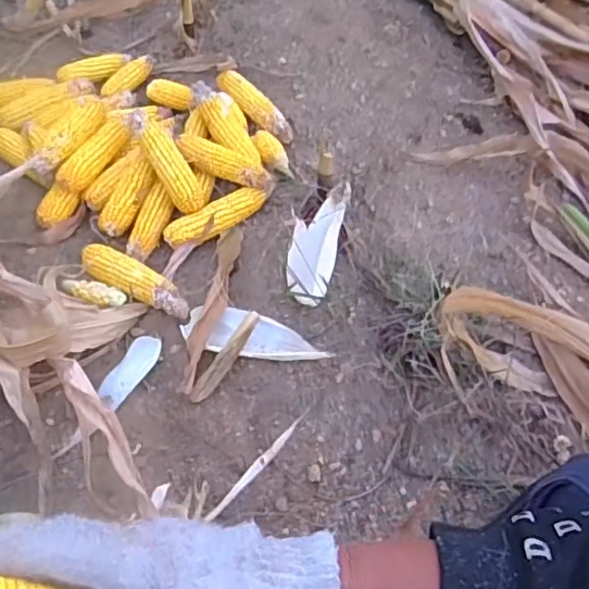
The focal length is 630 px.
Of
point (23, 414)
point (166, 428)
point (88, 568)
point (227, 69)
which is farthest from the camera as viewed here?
point (227, 69)

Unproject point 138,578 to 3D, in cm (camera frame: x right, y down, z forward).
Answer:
(-6.9, 12.6, 27.8)

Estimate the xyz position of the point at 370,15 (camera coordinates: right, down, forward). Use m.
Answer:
(0.161, -0.594, 1.337)

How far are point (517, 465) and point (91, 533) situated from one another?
64.8 cm

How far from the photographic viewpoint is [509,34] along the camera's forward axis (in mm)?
1238

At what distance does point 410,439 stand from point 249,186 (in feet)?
1.52

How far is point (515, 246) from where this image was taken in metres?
0.97

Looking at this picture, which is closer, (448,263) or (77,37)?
(448,263)

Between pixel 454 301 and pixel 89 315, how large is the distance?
49.7 centimetres

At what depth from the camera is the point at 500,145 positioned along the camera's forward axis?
106.6 centimetres

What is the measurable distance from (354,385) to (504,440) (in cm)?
21.2

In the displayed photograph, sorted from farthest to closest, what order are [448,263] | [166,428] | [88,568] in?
1. [448,263]
2. [166,428]
3. [88,568]

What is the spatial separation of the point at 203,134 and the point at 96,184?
19.8 cm

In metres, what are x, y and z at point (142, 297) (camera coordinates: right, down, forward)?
(-0.224, 0.004, 0.929)

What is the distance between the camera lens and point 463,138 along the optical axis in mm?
1163

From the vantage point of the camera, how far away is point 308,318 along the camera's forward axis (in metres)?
0.94

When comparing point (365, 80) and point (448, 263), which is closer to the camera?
point (448, 263)

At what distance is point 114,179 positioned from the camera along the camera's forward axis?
100.0 cm

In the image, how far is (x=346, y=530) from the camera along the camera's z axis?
31.73 inches

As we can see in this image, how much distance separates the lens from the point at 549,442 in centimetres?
79.5

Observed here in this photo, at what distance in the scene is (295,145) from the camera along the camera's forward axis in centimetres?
108.5

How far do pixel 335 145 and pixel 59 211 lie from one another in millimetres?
467

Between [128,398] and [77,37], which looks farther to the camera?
[77,37]
